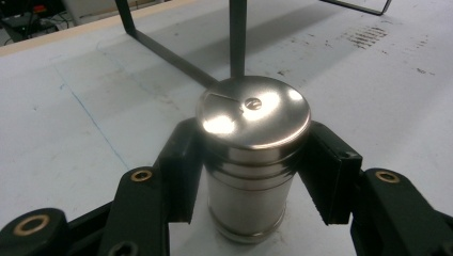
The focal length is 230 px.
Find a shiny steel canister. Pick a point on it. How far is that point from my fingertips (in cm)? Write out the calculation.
Where the fingertips would meet: at (246, 143), depth ≈ 11.4 cm
Shiny steel canister: at (253, 110), depth ≈ 6.9 cm
Forward = object depth − fingertip depth = 6.9 − 11.4 = -4.5 cm
Right of the fingertips ≈ -0.2 cm
Down from the fingertips ≈ -1.3 cm
Total distance = √(forward² + right² + down²) = √((-4.5)² + (-0.2)² + (-1.3)²) = 4.7 cm
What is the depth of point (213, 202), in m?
0.094
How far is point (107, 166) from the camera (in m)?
0.161
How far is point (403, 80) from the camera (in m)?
0.228
